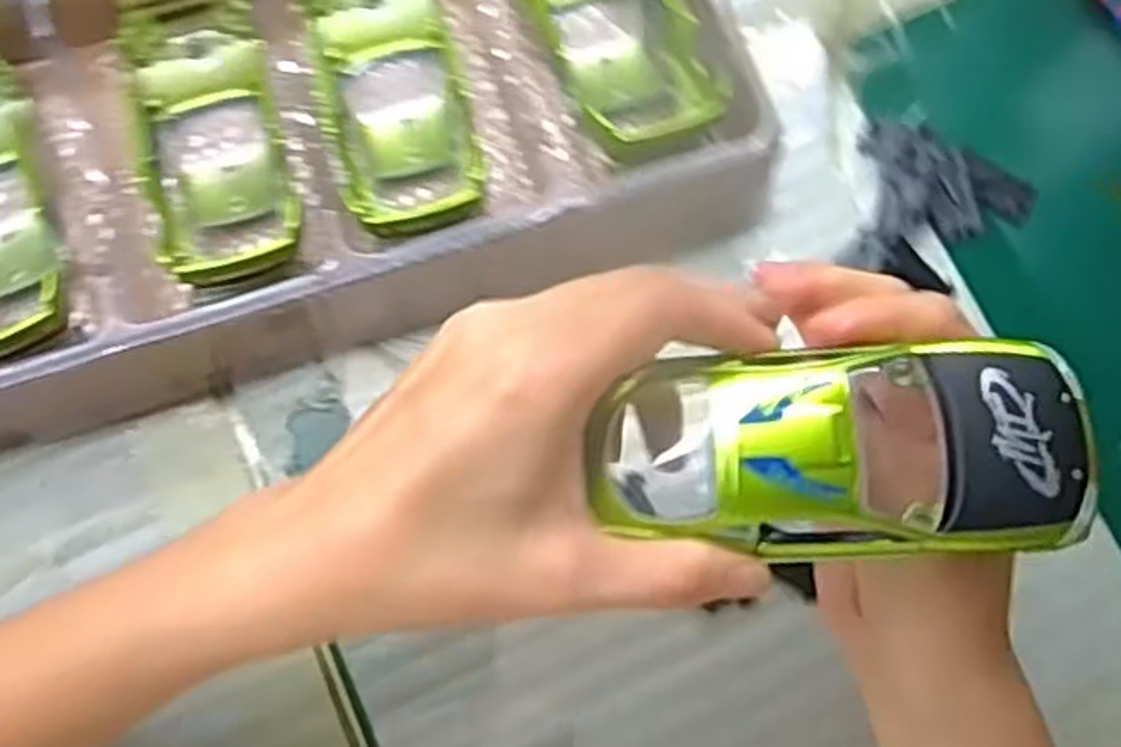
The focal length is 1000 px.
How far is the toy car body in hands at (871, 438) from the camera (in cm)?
24.3
